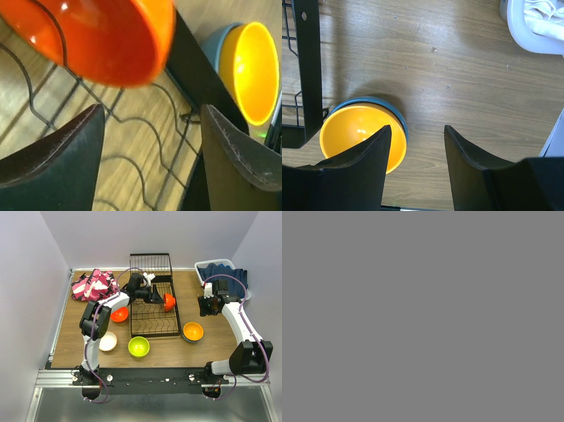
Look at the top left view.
- From the wrist camera view, how far is the rack at (188, 66) from the fingertips in cm? Format: JSON
- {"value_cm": 13.8}
